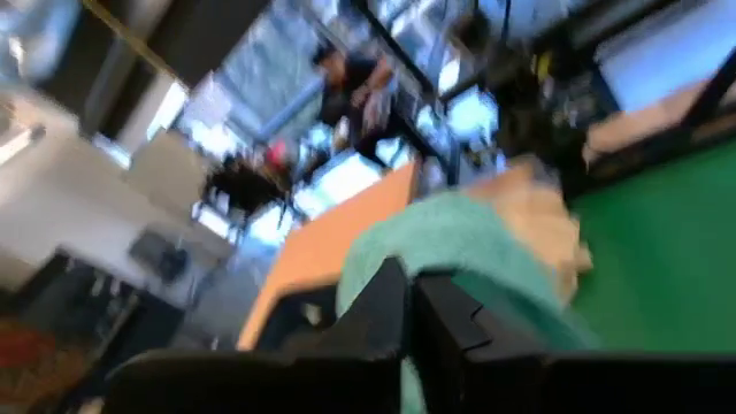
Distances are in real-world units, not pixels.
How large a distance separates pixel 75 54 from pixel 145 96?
0.634 m

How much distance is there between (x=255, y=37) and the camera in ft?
10.158

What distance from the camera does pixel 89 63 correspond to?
329.7 cm

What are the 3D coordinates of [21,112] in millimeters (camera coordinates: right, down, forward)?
(-3246, -916, 3419)

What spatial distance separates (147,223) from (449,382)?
4.303m

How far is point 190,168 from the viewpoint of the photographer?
3.471m

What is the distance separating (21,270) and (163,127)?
5.157 ft

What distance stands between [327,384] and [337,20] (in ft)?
10.845

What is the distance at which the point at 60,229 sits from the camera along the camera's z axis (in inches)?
129.33

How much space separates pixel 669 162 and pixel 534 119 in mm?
335

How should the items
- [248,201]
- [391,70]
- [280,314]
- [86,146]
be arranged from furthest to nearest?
[86,146] → [248,201] → [391,70] → [280,314]

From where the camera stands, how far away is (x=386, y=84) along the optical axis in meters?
2.357

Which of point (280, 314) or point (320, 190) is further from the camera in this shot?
point (320, 190)

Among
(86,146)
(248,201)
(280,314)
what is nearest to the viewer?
(280,314)

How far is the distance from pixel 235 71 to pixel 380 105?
67.25 inches

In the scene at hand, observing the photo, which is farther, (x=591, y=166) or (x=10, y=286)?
(x=10, y=286)

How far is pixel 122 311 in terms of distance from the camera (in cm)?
296.4

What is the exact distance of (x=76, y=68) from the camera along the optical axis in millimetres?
3334

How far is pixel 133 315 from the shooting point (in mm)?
2989

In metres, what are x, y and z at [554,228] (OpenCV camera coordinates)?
(0.295, 0.028, 0.596)

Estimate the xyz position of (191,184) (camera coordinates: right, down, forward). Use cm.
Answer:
(-172.0, -25.1, 354.7)

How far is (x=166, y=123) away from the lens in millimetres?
3509

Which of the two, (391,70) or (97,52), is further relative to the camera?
(97,52)
